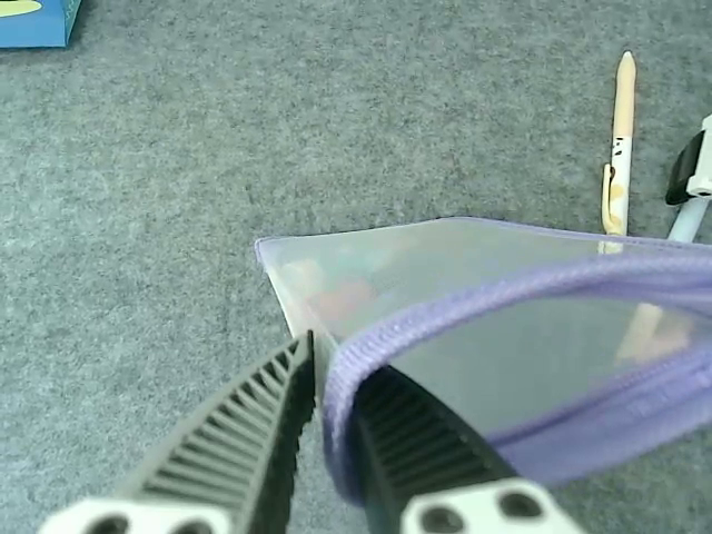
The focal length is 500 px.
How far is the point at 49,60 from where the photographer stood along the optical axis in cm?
37.1

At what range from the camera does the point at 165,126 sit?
0.347 meters

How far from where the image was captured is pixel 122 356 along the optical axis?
0.299m

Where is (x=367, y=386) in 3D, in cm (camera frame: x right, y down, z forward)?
(0.3, 2.8, 11.9)

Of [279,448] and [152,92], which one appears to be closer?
[279,448]

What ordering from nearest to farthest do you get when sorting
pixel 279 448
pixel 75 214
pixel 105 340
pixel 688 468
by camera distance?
pixel 279 448 < pixel 688 468 < pixel 105 340 < pixel 75 214

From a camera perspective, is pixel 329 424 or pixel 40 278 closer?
pixel 329 424

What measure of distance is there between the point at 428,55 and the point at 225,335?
23.5 cm

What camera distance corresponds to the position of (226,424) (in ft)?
0.329

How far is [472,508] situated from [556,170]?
0.940 ft

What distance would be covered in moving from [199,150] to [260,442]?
282mm

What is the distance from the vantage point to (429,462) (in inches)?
3.56

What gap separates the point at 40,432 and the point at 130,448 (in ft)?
0.182

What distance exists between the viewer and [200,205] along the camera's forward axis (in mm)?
327

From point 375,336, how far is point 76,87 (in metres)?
0.351

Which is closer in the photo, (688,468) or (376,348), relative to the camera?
(376,348)

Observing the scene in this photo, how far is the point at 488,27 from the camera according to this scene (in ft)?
1.173

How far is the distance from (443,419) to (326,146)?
26.1cm

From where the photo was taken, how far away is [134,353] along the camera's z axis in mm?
299

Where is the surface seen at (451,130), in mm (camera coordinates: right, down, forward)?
(65, -91, 334)

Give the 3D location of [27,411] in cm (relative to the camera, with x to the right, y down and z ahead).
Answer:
(-19.0, 8.4, 29.3)

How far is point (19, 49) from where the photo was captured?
1.232 feet

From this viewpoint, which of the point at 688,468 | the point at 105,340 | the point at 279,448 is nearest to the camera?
the point at 279,448
